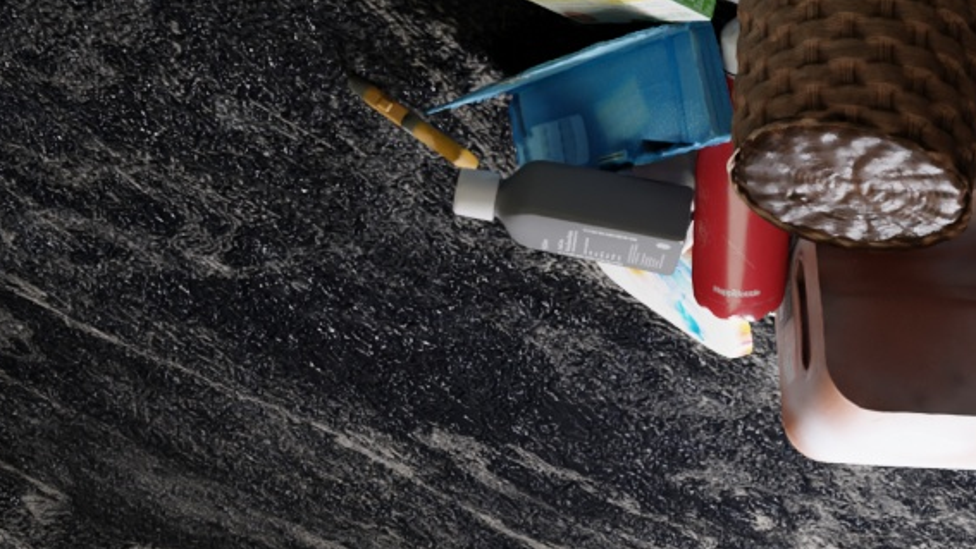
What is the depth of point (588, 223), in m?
1.163
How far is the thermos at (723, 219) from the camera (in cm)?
116.0
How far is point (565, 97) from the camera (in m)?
1.107
